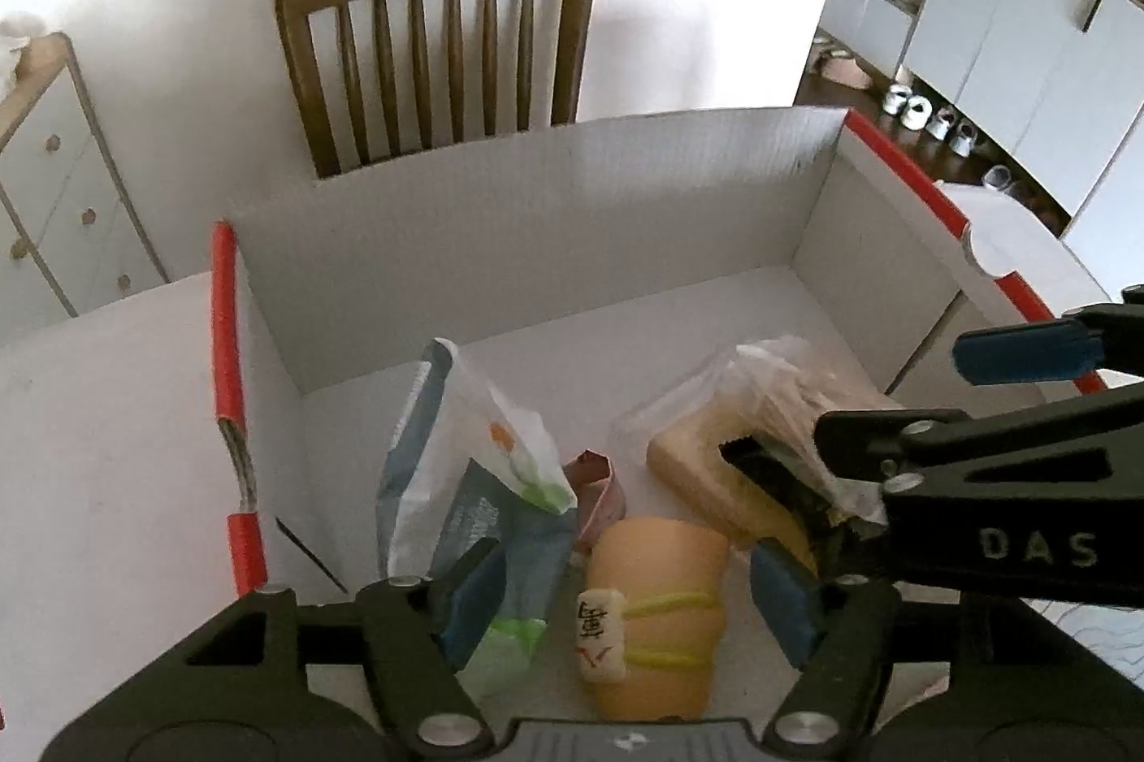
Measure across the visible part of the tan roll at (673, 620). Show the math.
True span: about 4.5 cm
Edge pixels: (577, 615), (725, 624)
Apparent span = sqrt((725 - 577)^2 + (624 - 615)^2) = 148 px
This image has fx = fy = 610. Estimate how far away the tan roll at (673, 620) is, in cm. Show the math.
Distance = focal length * true span / apparent span = 610 * 4.5 / 148 = 18.5 cm
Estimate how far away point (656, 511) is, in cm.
24.7
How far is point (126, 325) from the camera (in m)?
0.264
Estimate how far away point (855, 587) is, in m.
0.099
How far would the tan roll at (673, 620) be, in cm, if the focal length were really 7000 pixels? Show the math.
Distance = focal length * true span / apparent span = 7000 * 4.5 / 148 = 212.8 cm
